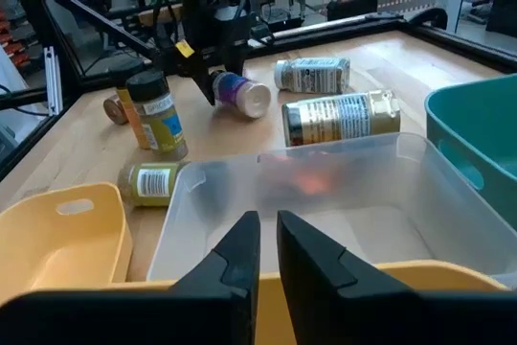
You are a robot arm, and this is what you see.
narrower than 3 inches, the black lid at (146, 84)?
Yes.
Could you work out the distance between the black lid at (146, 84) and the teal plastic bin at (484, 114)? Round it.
Approximately 34 centimetres.
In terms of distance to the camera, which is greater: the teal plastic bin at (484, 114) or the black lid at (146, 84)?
The black lid.
